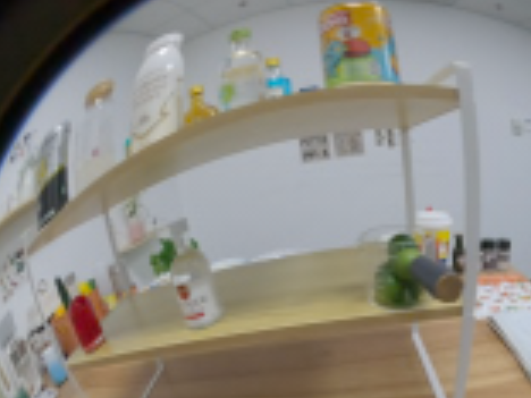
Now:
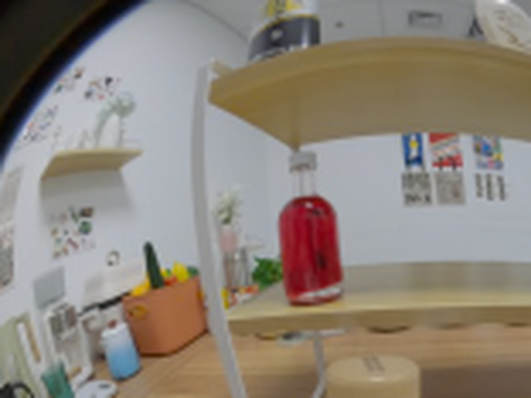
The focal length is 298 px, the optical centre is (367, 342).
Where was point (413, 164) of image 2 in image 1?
hidden
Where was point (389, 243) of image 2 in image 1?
[290, 200]
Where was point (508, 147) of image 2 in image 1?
hidden
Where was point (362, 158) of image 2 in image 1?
hidden
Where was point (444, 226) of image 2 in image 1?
[343, 177]
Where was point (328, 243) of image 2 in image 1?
[86, 322]
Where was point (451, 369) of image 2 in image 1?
[247, 347]
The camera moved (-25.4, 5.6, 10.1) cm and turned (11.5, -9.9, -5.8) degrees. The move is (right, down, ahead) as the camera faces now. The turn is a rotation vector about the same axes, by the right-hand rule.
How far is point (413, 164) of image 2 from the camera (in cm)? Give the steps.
In image 1: hidden, so can't triangulate
Depth ≈ 167.4 cm
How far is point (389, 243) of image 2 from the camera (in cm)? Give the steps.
In image 1: (290, 200)
Lens distortion: too large to triangulate
Depth ≈ 189.5 cm
